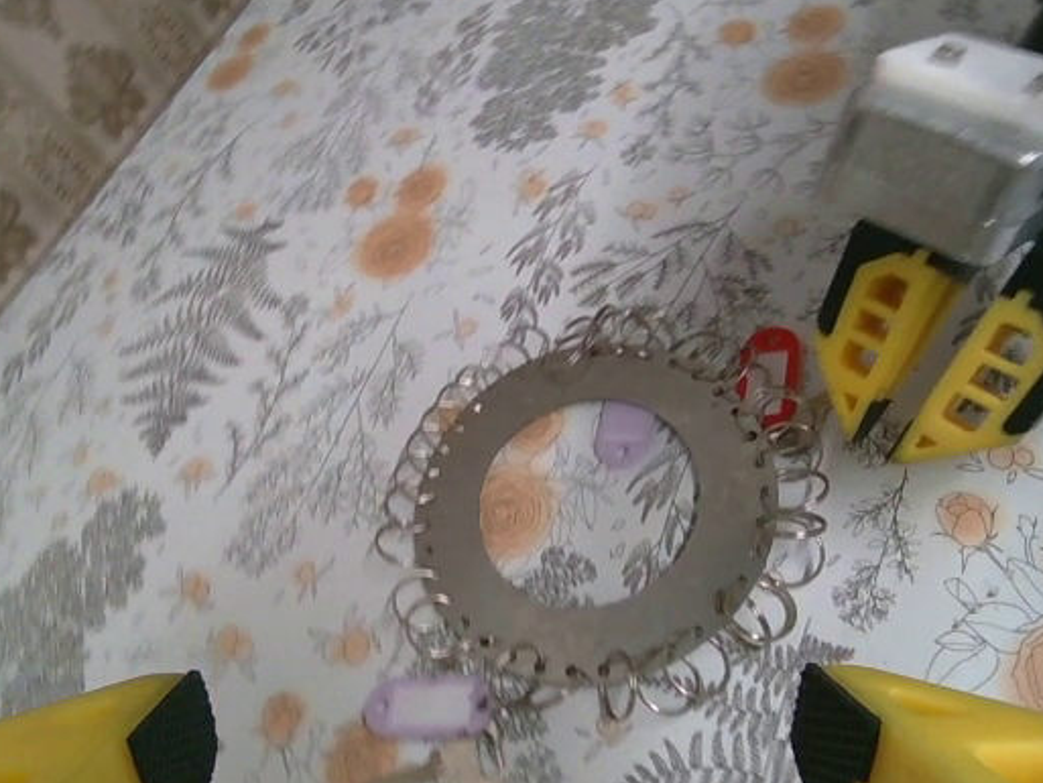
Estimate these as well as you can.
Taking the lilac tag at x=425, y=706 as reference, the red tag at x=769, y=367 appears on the right side in the photo.
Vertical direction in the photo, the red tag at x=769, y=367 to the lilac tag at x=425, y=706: down.
